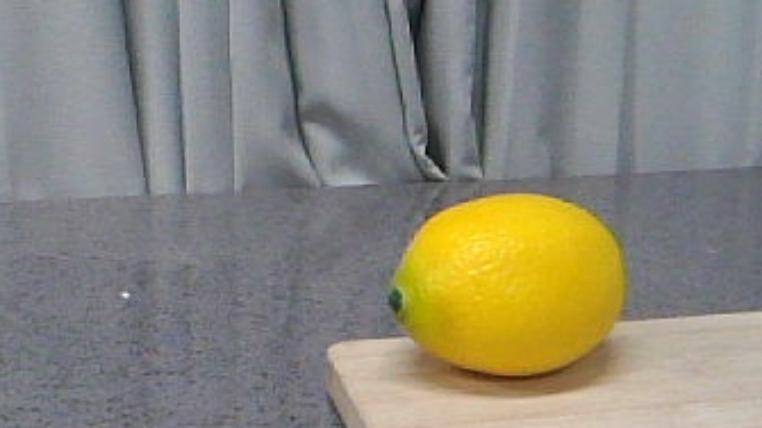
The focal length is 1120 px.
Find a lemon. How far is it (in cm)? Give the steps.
Pixel: (512, 278)
Endpoints: (392, 284), (626, 284)
Apparent span = 626 - 392 = 234 px
Physical span ≈ 8.3 cm
Distance from the camera = focal length * physical span / apparent span = 1120 * 8.3 / 234 = 39.7 cm
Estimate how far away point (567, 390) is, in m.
0.396
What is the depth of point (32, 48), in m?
0.708
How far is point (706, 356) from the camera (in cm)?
43.1
